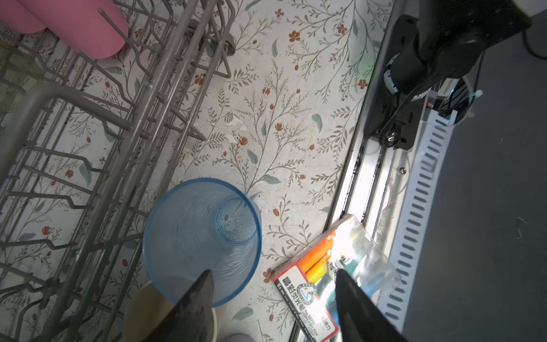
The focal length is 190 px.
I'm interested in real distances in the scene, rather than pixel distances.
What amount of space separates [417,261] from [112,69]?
1.722 feet

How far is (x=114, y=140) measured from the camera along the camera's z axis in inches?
11.27

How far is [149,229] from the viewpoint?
0.450ft

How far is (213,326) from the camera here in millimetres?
152

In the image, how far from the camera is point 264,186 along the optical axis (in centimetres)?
27.7

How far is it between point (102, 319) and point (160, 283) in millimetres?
217

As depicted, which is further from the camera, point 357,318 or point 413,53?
point 413,53

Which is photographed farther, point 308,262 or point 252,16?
point 252,16

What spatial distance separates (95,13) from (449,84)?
48.1 cm

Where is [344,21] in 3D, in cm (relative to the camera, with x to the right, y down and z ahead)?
(11.4, -22.7, 31.1)

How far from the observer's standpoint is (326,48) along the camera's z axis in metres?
0.305

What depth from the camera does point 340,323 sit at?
8.6 centimetres

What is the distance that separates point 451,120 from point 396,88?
0.101m

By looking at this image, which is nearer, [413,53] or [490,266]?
[413,53]

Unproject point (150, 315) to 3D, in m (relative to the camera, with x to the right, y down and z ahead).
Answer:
(-0.108, 0.117, 0.167)

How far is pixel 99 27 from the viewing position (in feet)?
0.744

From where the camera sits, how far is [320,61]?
30.2cm
